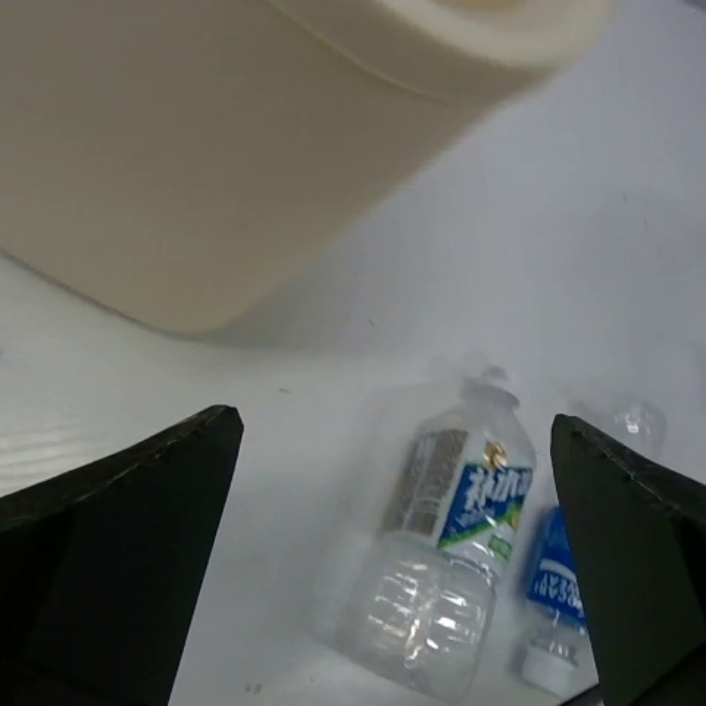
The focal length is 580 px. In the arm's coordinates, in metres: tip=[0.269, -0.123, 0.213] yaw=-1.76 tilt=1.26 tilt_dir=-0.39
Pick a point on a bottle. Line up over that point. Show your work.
Bottle: at (416, 617)
Going straight down, the gripper lands at: (210, 485)
Error right in the image ≈ 0.118 m
Error up in the image ≈ -0.068 m
Image right, in the arm's axes = (cos(yaw), sin(yaw)) = (cos(-1.76), sin(-1.76)) = (-0.188, -0.982)
Image up, in the arm's axes = (-sin(yaw), cos(yaw)) = (0.982, -0.188)
Move = error right × image right + error up × image up = 0.118 × (-0.188, -0.982) + (-0.068) × (0.982, -0.188) = (-0.089, -0.103) m
Target = tip + move = (0.269, -0.123) + (-0.089, -0.103) = (0.180, -0.226) m
Length of the move = √((-0.089)² + (-0.103)²) = 0.136 m
Lined up before moving (within 0.02 m)? 0.136 ≥ 0.02, so no
